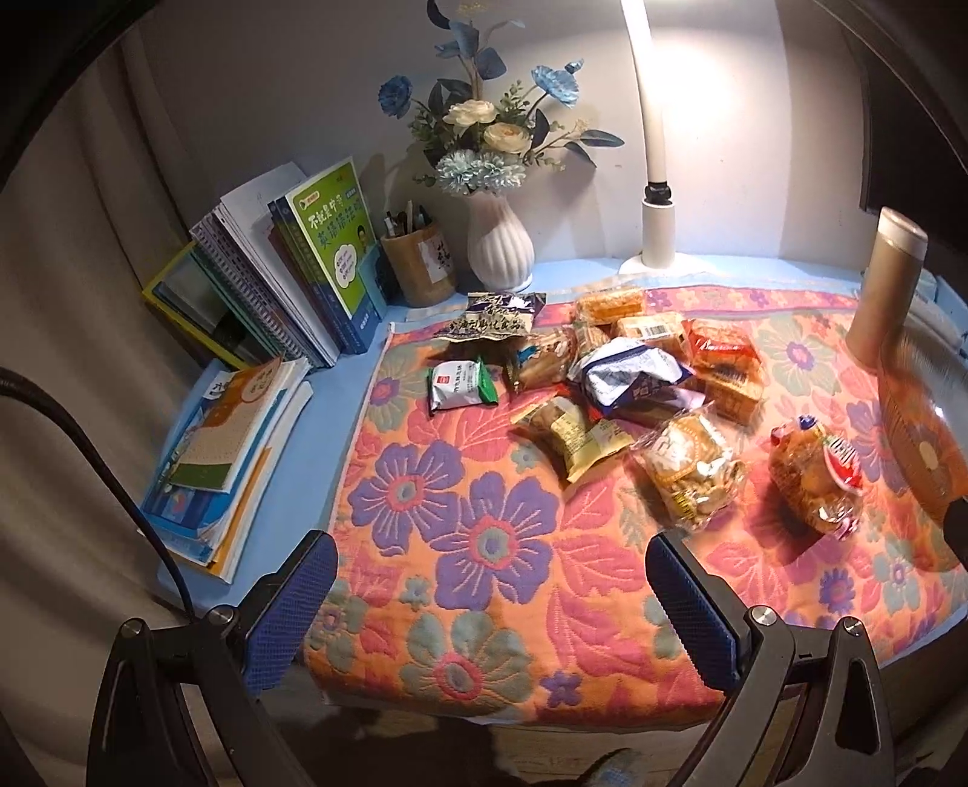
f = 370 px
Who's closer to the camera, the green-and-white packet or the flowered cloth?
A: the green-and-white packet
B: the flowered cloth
B
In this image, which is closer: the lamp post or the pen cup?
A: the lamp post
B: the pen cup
A
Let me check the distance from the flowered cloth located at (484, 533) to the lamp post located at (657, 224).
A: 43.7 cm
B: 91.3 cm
A
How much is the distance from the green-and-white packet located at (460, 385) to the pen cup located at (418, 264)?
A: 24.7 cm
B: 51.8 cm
A
